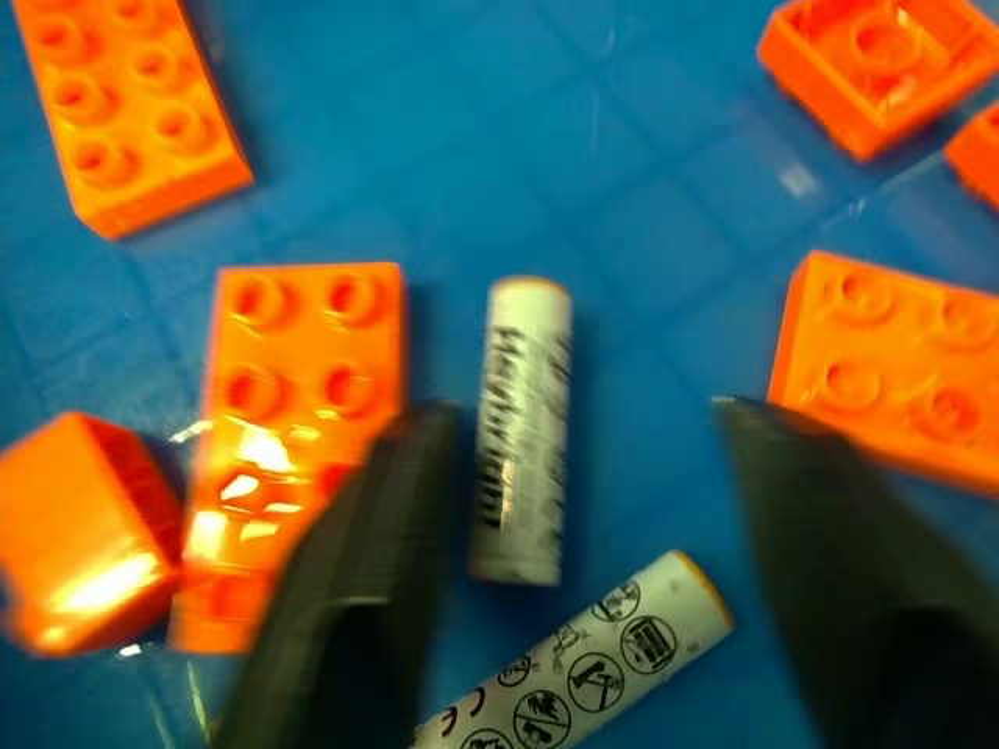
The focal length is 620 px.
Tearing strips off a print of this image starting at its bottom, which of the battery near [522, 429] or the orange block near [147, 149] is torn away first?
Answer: the battery
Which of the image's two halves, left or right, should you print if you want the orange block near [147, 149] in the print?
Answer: left
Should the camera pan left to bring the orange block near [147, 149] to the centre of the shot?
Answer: yes
